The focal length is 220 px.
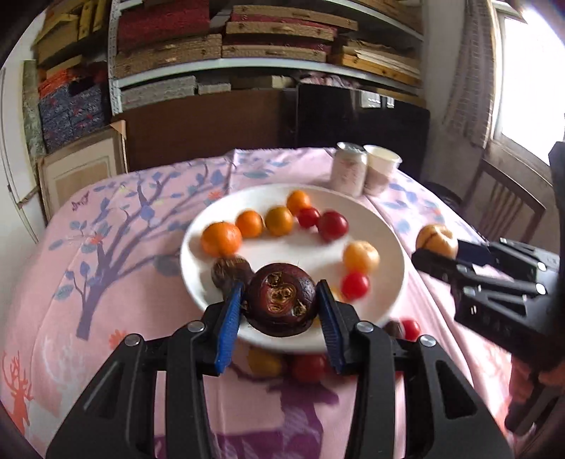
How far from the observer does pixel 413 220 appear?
327mm

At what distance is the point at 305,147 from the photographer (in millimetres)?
1032

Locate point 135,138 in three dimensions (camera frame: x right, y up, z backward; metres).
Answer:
(-0.707, 0.459, -0.818)

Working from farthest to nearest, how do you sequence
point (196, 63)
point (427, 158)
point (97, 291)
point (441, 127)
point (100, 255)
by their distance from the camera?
1. point (427, 158)
2. point (441, 127)
3. point (196, 63)
4. point (100, 255)
5. point (97, 291)

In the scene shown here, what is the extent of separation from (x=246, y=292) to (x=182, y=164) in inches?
18.08

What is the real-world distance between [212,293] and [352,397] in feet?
0.539

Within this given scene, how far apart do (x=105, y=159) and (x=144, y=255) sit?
3.055 ft

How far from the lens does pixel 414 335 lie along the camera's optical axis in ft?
0.517

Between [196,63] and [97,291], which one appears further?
[196,63]

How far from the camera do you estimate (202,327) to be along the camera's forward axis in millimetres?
74

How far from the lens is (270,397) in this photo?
13.8 centimetres

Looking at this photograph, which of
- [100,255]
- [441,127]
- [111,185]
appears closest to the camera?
[100,255]

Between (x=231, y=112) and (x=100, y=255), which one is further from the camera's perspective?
(x=231, y=112)

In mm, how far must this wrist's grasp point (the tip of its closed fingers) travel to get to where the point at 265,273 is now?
24

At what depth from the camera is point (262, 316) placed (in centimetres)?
9.9

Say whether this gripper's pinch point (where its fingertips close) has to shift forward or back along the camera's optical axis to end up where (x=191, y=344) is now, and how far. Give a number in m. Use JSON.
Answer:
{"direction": "back", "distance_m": 0.066}

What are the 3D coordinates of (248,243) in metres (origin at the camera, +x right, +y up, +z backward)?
(-0.039, -0.013, -0.272)

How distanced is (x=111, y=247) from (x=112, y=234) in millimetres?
33

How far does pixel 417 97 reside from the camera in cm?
103.7

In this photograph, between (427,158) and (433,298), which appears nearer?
(433,298)

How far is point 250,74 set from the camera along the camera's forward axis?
93.5 centimetres

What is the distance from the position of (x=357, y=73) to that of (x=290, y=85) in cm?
40.0

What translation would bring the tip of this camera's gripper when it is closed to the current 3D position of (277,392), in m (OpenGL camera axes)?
(-0.001, -0.095, -0.012)

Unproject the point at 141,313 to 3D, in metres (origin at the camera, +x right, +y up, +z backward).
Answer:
(-0.147, -0.086, -0.184)

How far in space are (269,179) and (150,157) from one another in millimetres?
828

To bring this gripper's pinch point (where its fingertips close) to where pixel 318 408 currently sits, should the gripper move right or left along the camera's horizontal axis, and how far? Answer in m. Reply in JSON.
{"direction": "right", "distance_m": 0.032}

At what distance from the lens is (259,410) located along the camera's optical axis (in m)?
0.129
